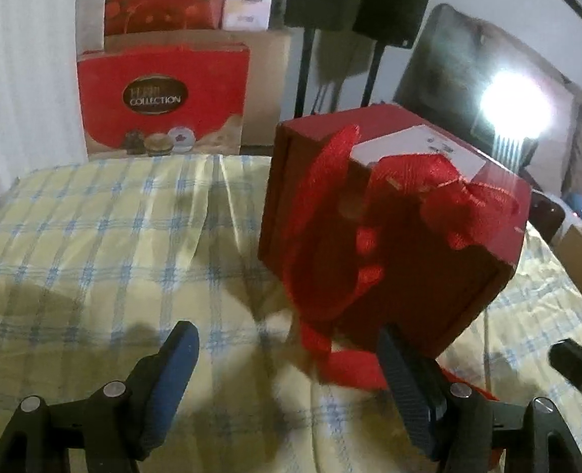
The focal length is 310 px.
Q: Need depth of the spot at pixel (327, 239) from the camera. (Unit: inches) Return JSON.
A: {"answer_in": 5.3}
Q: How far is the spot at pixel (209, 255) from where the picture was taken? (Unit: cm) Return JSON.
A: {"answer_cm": 19.9}
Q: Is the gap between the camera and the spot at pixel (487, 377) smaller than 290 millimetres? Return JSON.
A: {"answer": true}
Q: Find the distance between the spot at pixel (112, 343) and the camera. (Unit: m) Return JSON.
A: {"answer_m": 0.140}
